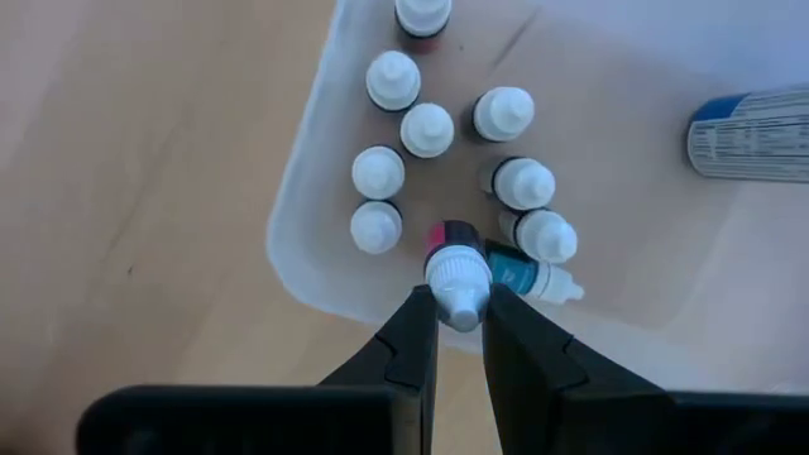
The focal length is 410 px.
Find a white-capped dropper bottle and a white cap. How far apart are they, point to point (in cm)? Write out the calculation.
White-capped dropper bottle: pixel (377, 216), depth ~ 13.2 cm
White cap: pixel (392, 76), depth ~ 12.7 cm
Gap across the image ~ 4.4 cm
Depth gap = 13.2 - 12.7 = 0.5 cm
Total distance = sqrt(gap across the image**2 + depth gap**2) = sqrt(4.4**2 + 0.5**2) = 4.4 cm
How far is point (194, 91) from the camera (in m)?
0.156
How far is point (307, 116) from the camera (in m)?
0.161
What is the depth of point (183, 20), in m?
0.152
